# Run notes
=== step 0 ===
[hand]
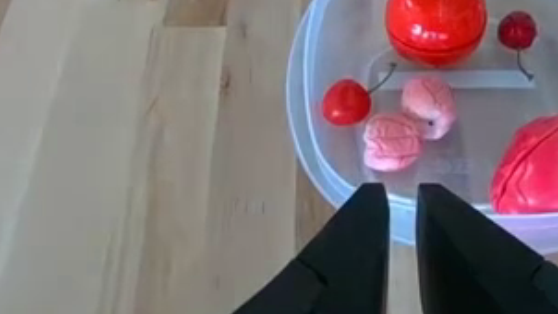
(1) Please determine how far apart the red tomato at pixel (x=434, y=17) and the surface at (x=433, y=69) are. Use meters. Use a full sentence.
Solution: The distance from the red tomato at pixel (x=434, y=17) to the surface at (x=433, y=69) is 0.050 metres.
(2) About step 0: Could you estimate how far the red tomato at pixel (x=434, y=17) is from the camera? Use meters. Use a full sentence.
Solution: Along the camera's viewing axis, the red tomato at pixel (x=434, y=17) is 0.291 metres out.
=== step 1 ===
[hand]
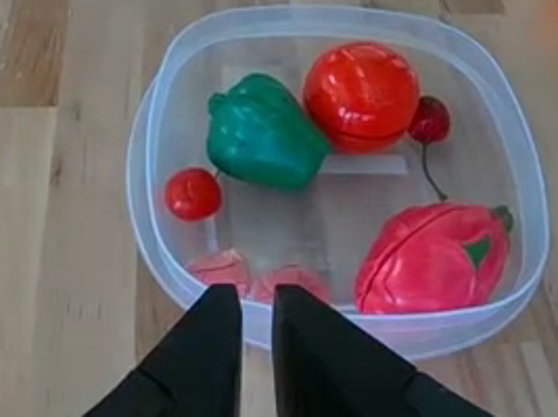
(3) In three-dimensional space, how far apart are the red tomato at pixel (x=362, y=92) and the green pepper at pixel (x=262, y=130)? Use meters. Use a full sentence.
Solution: From the red tomato at pixel (x=362, y=92) to the green pepper at pixel (x=262, y=130) it is 0.050 metres.
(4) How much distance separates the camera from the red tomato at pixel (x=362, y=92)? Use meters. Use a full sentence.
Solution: Along the camera's viewing axis, the red tomato at pixel (x=362, y=92) is 0.315 metres out.
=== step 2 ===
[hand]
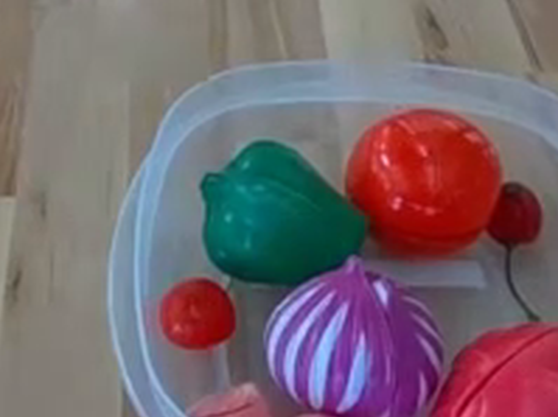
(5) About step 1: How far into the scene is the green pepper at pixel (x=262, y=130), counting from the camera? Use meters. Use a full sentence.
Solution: As far as I can tell, the green pepper at pixel (x=262, y=130) is 0.306 metres from the camera.
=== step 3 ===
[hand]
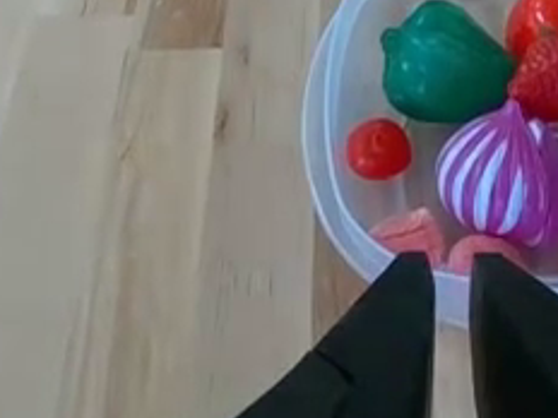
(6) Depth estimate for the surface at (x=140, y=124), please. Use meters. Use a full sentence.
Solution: Seen from the camera, the surface at (x=140, y=124) lies at a depth of 0.351 metres.
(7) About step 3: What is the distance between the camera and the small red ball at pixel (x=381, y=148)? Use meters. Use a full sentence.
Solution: The small red ball at pixel (x=381, y=148) sits 0.313 metres from the camera.
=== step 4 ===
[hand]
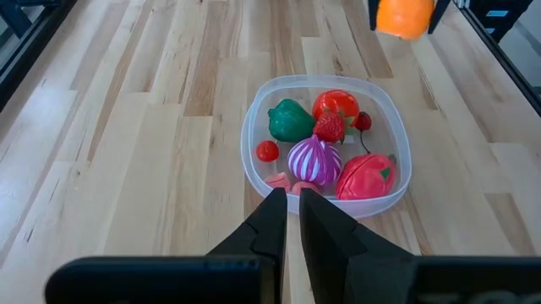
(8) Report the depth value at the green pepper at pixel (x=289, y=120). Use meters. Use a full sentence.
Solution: The distance from the camera to the green pepper at pixel (x=289, y=120) is 0.312 metres.
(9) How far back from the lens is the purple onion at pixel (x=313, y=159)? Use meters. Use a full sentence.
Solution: The depth of the purple onion at pixel (x=313, y=159) is 0.282 metres.
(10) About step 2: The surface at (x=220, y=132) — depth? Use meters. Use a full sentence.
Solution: From the lens, the surface at (x=220, y=132) is about 0.386 metres away.
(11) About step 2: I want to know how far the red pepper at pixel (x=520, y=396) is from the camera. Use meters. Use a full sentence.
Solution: As far as I can tell, the red pepper at pixel (x=520, y=396) is 0.268 metres from the camera.
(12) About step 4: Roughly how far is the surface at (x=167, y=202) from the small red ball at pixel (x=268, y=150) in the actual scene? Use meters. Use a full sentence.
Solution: Measured in 3D, the distance from the surface at (x=167, y=202) to the small red ball at pixel (x=268, y=150) is 0.125 metres.
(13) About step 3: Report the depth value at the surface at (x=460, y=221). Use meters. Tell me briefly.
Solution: The depth at the surface at (x=460, y=221) is 0.289 metres.
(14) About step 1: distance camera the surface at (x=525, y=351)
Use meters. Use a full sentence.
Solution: The surface at (x=525, y=351) appears at a camera distance of 0.312 metres.
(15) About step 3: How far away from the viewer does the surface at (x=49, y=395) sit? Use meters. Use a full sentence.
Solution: The z-distance from the camera to the surface at (x=49, y=395) is 0.296 metres.
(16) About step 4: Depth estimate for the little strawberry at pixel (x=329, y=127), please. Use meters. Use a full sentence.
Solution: The depth at the little strawberry at pixel (x=329, y=127) is 0.308 metres.
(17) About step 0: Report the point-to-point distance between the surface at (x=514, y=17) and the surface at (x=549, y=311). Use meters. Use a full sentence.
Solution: Measured in 3D, the distance from the surface at (x=514, y=17) to the surface at (x=549, y=311) is 0.295 metres.
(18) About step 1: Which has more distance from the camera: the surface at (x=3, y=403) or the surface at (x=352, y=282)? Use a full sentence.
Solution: Of the surface at (x=352, y=282) and the surface at (x=3, y=403), the more remote from the camera is the surface at (x=352, y=282).
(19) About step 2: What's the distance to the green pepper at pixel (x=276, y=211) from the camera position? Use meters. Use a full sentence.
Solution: The camera sees the green pepper at pixel (x=276, y=211) at a depth of 0.312 metres.
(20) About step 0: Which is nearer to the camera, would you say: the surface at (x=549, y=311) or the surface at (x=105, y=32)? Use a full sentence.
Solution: Of the surface at (x=549, y=311) and the surface at (x=105, y=32), the one in front from the camera's view is the surface at (x=549, y=311).
